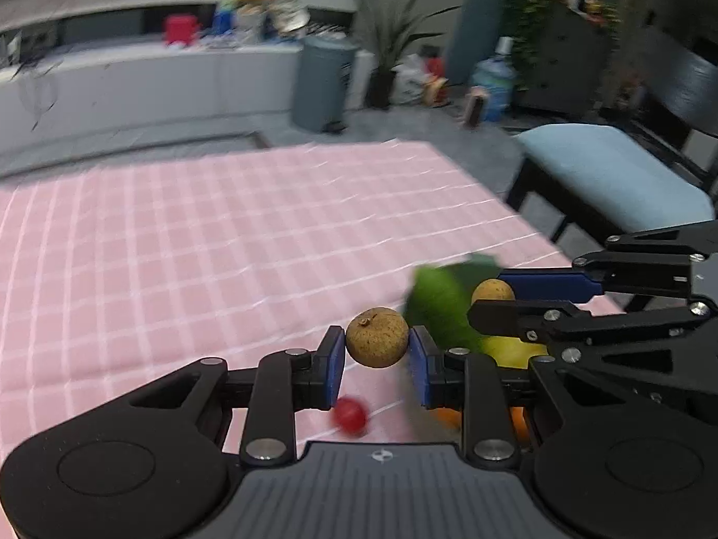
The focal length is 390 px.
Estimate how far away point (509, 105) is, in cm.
255.7
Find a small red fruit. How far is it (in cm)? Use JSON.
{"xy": [351, 414], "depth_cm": 27.0}
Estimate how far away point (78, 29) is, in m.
1.12
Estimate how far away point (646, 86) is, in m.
0.78
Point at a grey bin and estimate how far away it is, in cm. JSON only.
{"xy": [323, 83], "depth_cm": 152.1}
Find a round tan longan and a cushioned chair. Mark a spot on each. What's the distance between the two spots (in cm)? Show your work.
Round tan longan: at (378, 338), depth: about 15.0 cm
Cushioned chair: at (613, 176), depth: about 62.0 cm
Gap in the image plane: about 46.1 cm
Depth gap = 62.0 - 15.0 = 47.0 cm
Total distance = sqrt(gap in the image plane^2 + depth gap^2) = sqrt(46.1^2 + 47.0^2) = 65.8 cm
